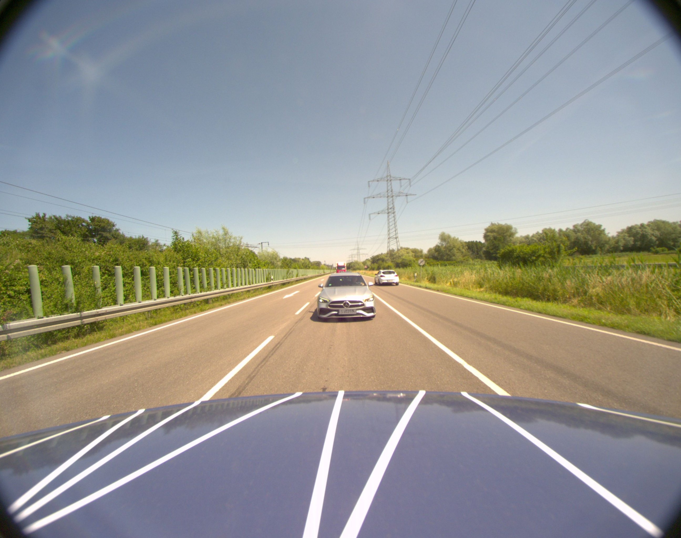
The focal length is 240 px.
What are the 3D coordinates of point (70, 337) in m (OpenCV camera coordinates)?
(-6.60, 1.59, 5.81)

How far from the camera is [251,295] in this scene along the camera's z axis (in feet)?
55.6

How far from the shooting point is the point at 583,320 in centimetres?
643

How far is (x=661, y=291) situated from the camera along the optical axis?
21.3 feet

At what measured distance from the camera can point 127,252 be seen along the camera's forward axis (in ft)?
36.6

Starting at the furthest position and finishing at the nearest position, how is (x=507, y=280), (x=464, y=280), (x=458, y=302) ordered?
1. (x=464, y=280)
2. (x=507, y=280)
3. (x=458, y=302)

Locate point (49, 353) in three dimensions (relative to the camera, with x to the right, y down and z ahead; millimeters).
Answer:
(-6756, 1882, 5520)

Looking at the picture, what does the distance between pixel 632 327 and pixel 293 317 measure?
357 inches

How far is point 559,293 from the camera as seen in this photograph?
9.04 m

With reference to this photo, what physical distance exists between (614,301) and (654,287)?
34.7 inches

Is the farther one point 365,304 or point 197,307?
point 197,307

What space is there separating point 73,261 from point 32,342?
14.2 feet

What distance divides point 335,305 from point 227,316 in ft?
16.7

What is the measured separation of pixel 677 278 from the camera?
692cm

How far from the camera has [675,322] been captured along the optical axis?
18.5ft

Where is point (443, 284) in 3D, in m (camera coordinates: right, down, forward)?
(8.44, 1.07, 19.90)

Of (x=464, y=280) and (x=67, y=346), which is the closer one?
(x=67, y=346)

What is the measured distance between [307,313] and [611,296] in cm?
995

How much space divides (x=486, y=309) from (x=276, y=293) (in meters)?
14.2

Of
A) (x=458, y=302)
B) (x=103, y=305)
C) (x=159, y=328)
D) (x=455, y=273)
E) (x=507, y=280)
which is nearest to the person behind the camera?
(x=103, y=305)

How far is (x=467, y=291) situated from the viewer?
1512 cm

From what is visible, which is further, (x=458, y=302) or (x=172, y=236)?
(x=172, y=236)

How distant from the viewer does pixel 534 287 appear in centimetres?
1016
